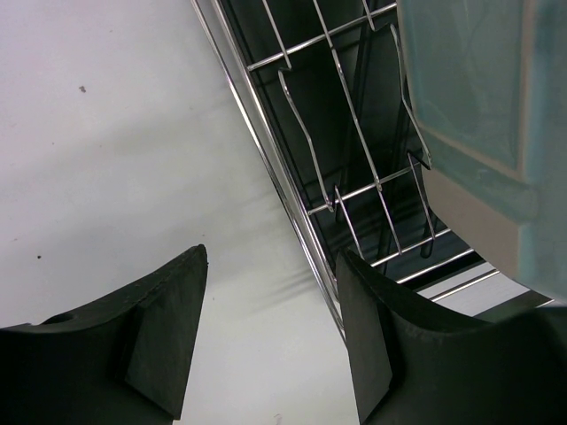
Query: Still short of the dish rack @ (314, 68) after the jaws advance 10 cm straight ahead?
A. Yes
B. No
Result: A
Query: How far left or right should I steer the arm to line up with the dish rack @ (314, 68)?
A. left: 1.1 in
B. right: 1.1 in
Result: B
